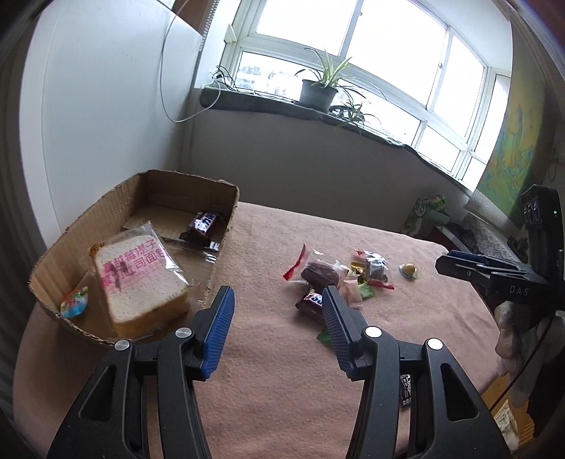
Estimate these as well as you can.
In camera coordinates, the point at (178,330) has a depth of 7.5 cm.
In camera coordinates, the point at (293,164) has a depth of 79.0 cm.
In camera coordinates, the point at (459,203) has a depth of 97.0 cm.
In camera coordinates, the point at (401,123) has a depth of 141.3 cm.
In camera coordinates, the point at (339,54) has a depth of 107.0 cm.
